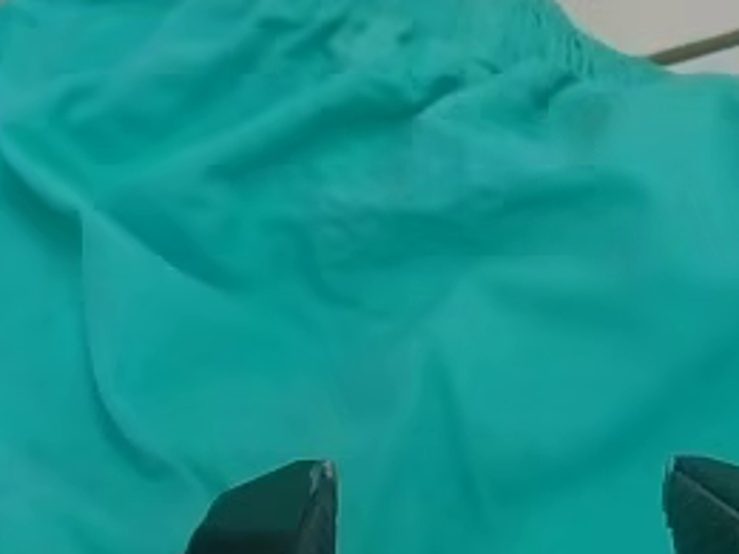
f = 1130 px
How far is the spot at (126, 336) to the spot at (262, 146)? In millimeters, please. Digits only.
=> 57
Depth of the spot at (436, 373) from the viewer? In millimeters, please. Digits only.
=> 207
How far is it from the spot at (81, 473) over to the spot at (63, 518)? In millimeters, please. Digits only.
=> 10
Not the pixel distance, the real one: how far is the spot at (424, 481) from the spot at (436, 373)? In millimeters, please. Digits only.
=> 23
